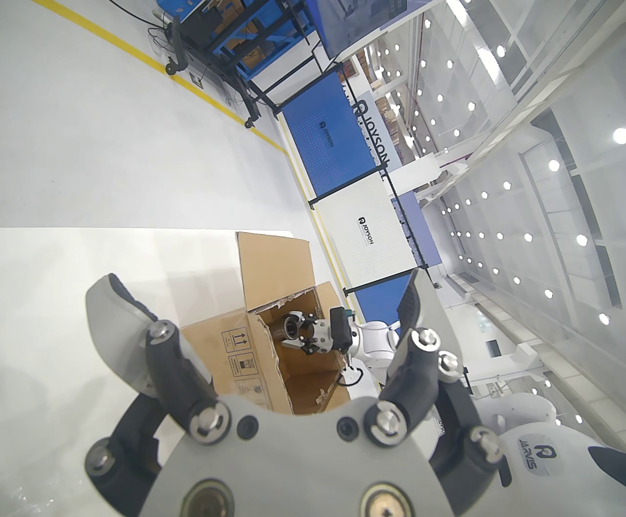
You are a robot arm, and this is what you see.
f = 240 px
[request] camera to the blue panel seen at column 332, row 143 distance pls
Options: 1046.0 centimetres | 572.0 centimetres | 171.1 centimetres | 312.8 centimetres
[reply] 312.8 centimetres
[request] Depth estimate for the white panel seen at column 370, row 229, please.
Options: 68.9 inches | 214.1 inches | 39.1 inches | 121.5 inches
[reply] 121.5 inches
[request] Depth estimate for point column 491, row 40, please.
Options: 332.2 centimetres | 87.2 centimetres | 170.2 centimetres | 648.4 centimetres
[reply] 332.2 centimetres
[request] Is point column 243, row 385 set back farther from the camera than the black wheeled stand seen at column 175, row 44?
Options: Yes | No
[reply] No
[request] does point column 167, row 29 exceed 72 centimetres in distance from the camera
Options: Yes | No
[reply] Yes
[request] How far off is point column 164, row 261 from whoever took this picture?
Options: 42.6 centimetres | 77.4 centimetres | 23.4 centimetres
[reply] 42.6 centimetres
